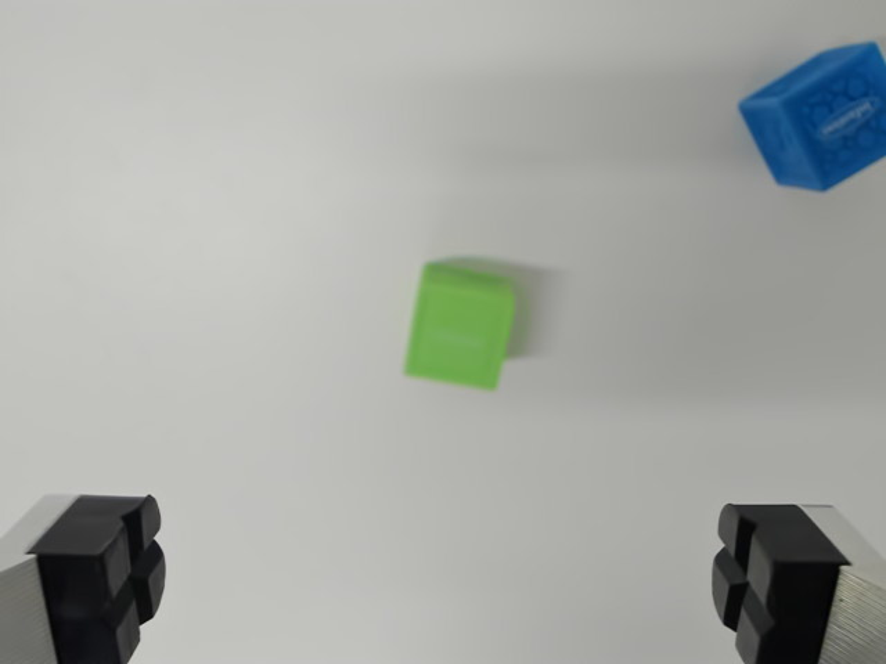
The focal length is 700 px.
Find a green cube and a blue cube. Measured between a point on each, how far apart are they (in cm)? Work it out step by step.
Green cube: at (463, 325), depth ≈ 38.1 cm
Blue cube: at (820, 114), depth ≈ 34.8 cm
Difference in the image plane ≈ 20.4 cm
Depth difference = 38.1 − 34.8 = 3.3 cm
Distance = √(difference in the image plane² + depth difference²) = √(20.4² + 3.3²) = 20.7 cm
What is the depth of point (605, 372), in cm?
44.3
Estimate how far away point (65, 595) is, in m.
0.095
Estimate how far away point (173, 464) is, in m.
0.464
